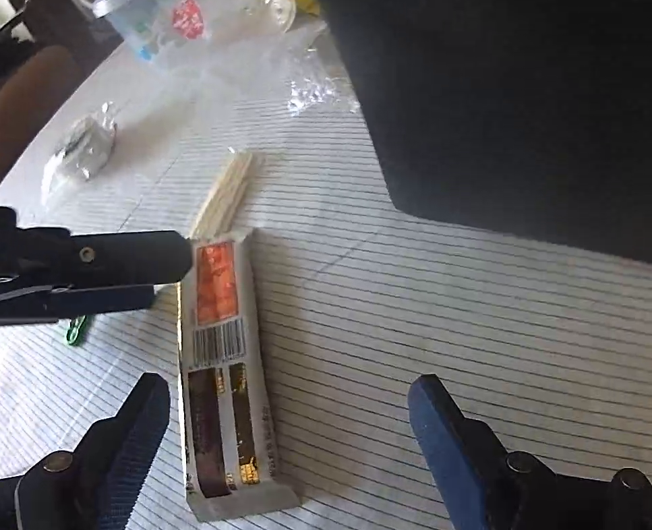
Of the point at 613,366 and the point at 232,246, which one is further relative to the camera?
the point at 232,246

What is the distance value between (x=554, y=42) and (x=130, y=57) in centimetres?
55.0

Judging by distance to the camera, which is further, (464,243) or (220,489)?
(464,243)

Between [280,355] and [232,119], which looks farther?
[232,119]

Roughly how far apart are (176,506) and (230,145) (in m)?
0.219

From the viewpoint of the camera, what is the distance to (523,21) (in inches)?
3.64

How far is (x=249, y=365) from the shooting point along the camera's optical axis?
15.4cm

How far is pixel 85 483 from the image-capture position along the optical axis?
0.206 ft

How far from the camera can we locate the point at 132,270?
4.94 inches

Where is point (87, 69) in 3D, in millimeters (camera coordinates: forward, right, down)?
(889, -624, -528)

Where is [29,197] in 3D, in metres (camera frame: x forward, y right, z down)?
(0.355, -0.312, -0.072)

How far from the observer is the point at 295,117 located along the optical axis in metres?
0.260

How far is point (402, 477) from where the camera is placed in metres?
0.131

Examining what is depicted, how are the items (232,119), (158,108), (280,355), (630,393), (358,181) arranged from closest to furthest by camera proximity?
(630,393) < (280,355) < (358,181) < (232,119) < (158,108)

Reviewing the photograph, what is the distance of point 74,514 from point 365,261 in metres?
0.150

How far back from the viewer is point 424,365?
0.151m

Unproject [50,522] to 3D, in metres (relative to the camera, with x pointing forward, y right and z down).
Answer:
(0.049, -0.045, 0.044)

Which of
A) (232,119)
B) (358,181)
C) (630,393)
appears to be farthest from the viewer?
(232,119)

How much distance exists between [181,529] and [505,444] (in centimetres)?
13.2

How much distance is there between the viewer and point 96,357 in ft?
0.669

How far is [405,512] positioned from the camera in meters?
0.124

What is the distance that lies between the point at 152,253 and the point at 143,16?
0.351 meters

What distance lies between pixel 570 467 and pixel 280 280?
147 mm
